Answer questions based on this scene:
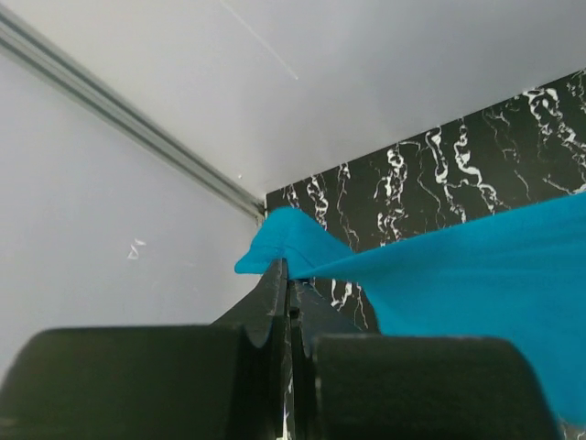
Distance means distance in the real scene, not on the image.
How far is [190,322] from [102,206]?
0.643ft

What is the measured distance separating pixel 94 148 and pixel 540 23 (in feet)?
1.971

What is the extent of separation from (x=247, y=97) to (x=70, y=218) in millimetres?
282

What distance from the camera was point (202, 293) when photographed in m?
0.543

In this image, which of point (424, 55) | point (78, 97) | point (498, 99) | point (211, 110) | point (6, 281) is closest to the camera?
point (6, 281)

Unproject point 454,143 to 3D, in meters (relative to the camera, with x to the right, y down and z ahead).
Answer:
(0.270, -0.135, 0.598)

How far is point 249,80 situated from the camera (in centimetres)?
49.0

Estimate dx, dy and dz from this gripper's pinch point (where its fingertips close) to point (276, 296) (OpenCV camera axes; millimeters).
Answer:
(-3, 1, -48)

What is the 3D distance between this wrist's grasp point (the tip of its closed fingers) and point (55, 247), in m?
0.325

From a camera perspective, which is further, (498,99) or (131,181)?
(498,99)

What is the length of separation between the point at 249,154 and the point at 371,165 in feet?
0.734

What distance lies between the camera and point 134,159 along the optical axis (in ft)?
1.644

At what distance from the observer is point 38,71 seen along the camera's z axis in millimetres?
401

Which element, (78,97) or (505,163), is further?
(505,163)

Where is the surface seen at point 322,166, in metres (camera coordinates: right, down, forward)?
(0.055, -0.110, 0.693)

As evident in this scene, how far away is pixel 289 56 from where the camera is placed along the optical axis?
46.5cm

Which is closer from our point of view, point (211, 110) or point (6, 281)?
point (6, 281)

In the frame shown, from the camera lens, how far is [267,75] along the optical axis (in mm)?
487

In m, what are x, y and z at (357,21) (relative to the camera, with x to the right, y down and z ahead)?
(0.077, -0.246, 0.433)

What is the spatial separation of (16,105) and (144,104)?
0.159 m

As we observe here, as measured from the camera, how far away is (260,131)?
0.584 metres

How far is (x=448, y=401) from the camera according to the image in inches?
1.17

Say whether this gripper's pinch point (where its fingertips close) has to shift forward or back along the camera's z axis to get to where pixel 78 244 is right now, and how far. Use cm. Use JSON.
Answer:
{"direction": "forward", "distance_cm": 23.9}

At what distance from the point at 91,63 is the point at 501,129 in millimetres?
601

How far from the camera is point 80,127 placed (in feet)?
1.428

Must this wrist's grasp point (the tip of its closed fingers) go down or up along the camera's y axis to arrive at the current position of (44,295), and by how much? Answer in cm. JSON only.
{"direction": "down", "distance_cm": 5.0}

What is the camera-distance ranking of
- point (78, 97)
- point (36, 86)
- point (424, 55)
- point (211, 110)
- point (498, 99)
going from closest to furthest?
point (36, 86), point (78, 97), point (424, 55), point (211, 110), point (498, 99)
